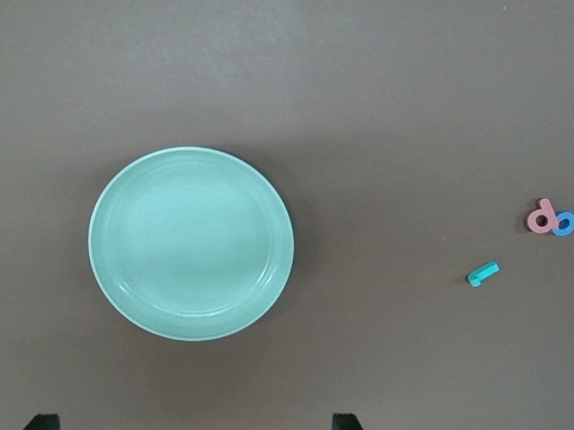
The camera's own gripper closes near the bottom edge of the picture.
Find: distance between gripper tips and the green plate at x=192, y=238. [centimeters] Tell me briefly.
30.5 cm from the fingertips.
